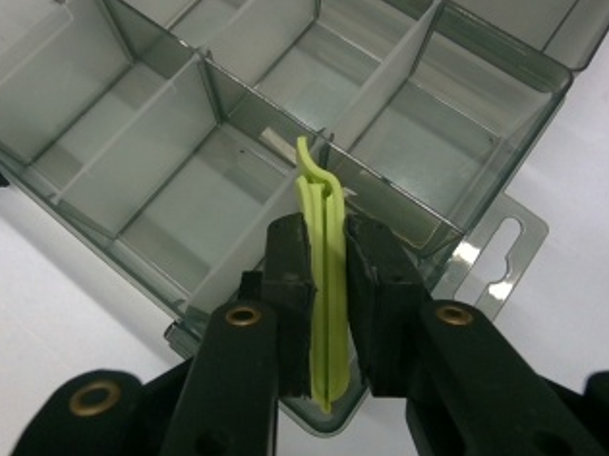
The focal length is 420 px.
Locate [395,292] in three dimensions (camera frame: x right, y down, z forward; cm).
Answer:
(1.5, 1.1, 7.1)

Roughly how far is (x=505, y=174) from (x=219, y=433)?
0.354 feet

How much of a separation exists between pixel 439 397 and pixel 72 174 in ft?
0.507

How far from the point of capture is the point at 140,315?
0.482 feet

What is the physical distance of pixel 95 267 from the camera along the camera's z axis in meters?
0.151

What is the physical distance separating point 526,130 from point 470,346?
0.359 feet

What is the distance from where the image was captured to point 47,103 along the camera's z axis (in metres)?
0.150

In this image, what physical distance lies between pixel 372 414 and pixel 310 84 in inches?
5.03

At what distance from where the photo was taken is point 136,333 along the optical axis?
0.476 ft

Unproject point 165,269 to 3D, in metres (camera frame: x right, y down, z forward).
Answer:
(-0.051, 0.015, 0.151)

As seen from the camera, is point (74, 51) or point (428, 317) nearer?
point (428, 317)

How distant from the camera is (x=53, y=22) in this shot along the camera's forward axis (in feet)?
0.435

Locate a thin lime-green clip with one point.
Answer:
(321, 285)

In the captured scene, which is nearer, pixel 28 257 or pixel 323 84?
pixel 28 257

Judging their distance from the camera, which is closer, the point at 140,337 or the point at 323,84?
the point at 140,337

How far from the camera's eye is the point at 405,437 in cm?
13.8

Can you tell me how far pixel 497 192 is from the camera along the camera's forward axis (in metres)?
0.120

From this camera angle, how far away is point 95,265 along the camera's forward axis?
152 mm
